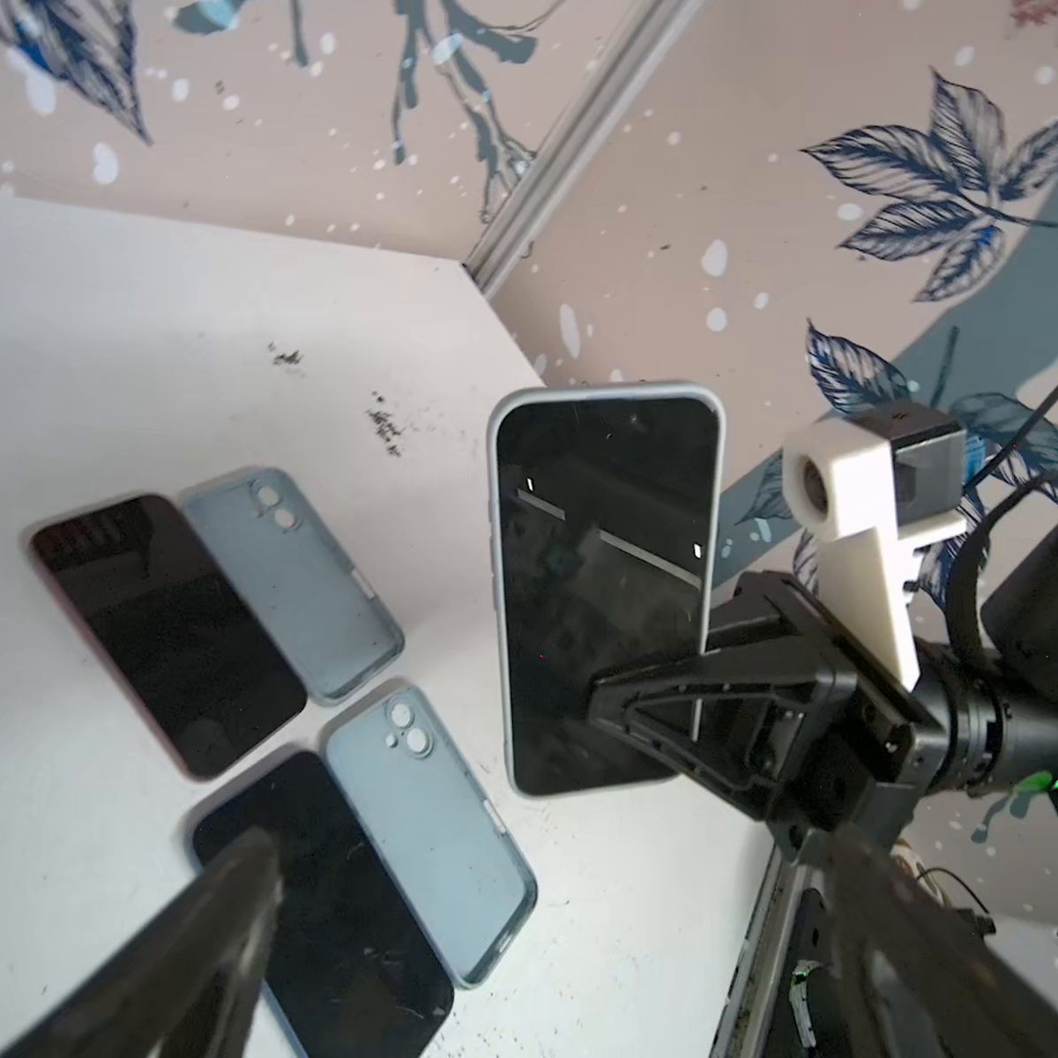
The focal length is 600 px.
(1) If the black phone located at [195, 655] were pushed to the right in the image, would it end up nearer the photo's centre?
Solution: yes
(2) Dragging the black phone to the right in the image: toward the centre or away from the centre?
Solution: toward the centre
